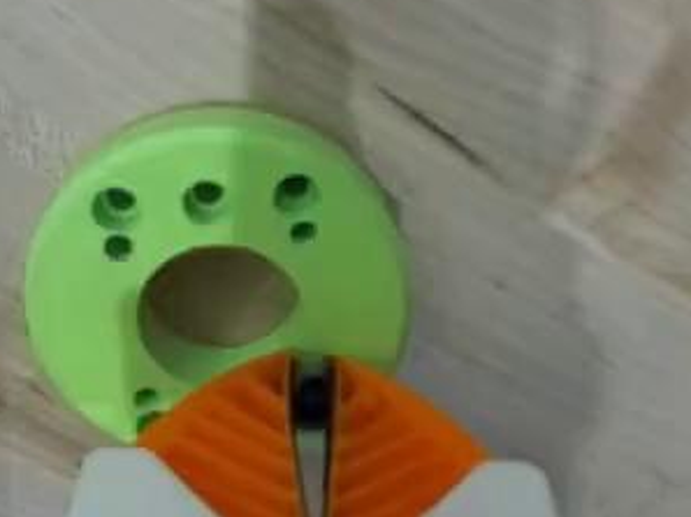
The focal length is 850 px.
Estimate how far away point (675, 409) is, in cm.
23.5
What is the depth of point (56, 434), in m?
0.23
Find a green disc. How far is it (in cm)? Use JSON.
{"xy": [216, 175], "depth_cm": 17.6}
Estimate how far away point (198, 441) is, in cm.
16.9
